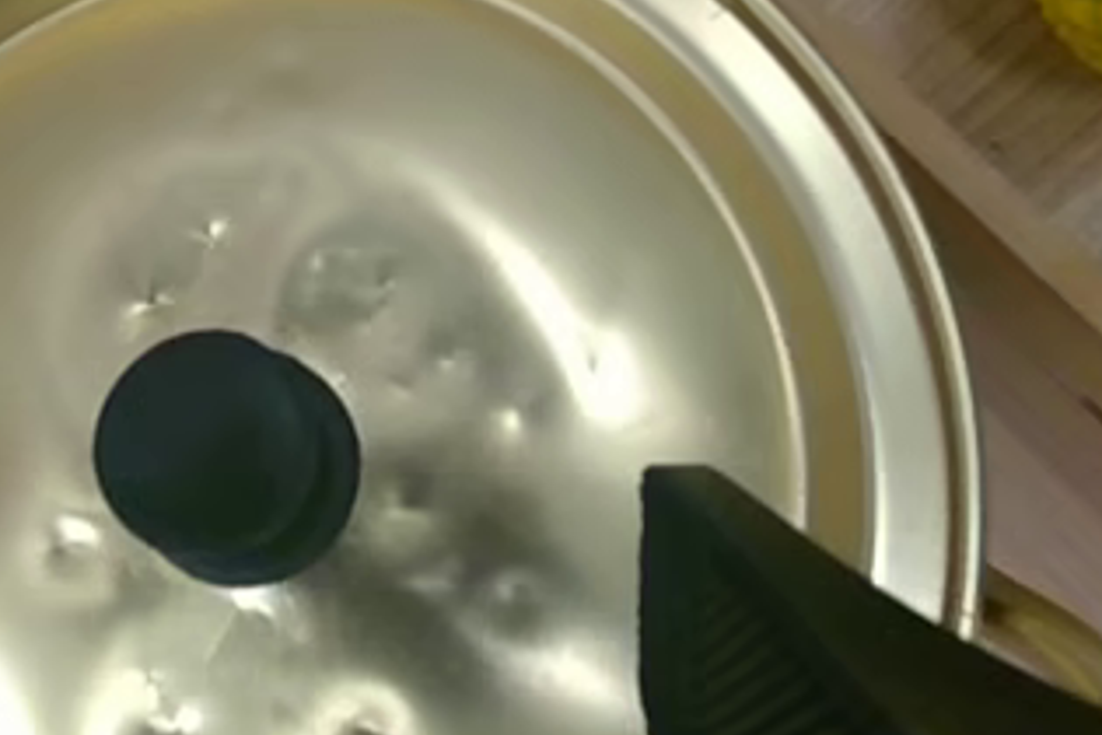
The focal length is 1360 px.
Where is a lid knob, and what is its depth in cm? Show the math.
Position in the image: (225, 453)
Edges: (176, 562), (279, 356)
Apparent size = sqrt((279 - 176)^2 + (562 - 356)^2) = 230 px
Physical size: about 2.4 cm
Depth = focal length * physical size / apparent size = 1360 * 2.4 / 230 = 14.2 cm
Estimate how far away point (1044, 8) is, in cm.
21.6
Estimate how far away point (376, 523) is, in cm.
15.9
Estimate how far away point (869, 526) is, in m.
0.157
